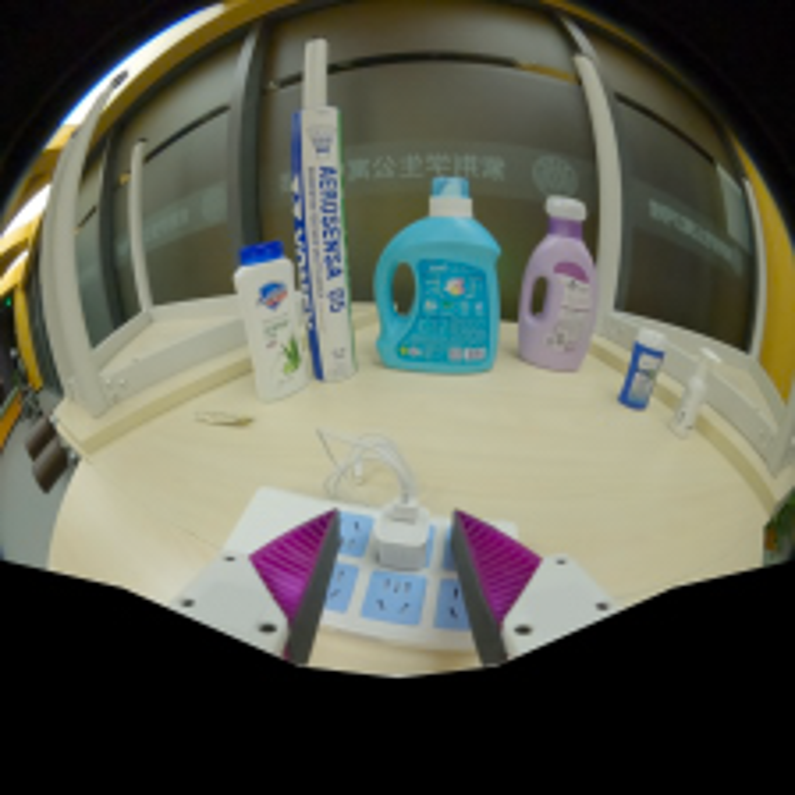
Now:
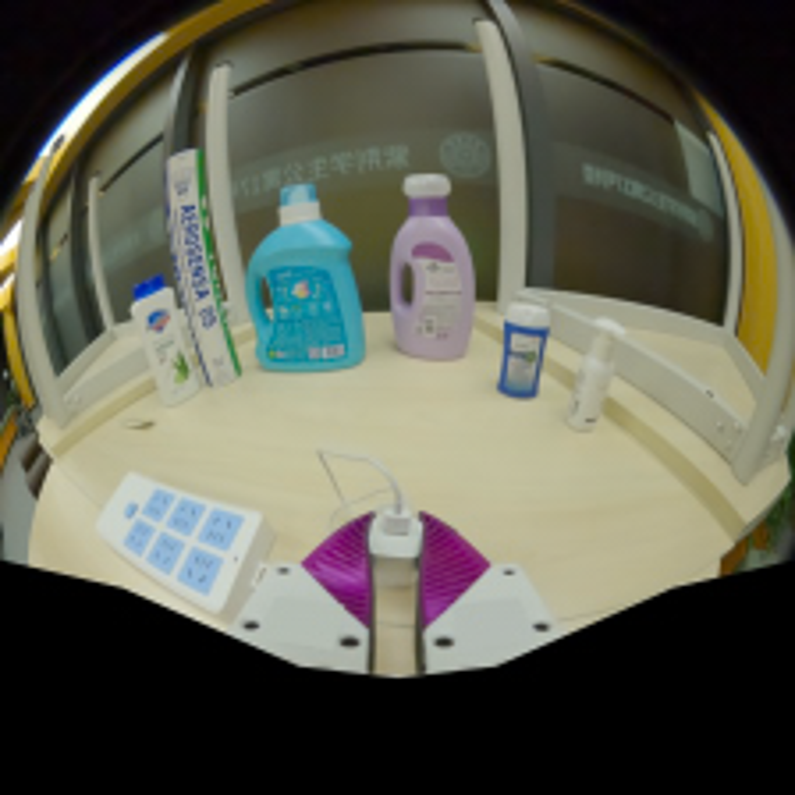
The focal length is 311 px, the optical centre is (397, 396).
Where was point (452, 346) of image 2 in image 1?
[575, 359]
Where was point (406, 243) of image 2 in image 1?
[547, 258]
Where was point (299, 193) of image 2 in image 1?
[453, 186]
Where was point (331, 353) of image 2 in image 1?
[473, 355]
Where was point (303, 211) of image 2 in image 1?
[455, 205]
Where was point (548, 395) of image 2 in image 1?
[654, 407]
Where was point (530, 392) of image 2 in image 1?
[643, 404]
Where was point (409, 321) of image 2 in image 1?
[541, 332]
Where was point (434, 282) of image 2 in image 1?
[571, 298]
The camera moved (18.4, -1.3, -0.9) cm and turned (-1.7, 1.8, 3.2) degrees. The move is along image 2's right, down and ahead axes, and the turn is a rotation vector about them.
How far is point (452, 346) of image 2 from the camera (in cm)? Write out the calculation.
In image 1: (575, 359)
Lens distortion: too large to triangulate
Depth ≈ 45.4 cm
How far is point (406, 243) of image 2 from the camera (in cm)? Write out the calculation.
In image 1: (547, 258)
Lens distortion: too large to triangulate
Depth ≈ 39.3 cm
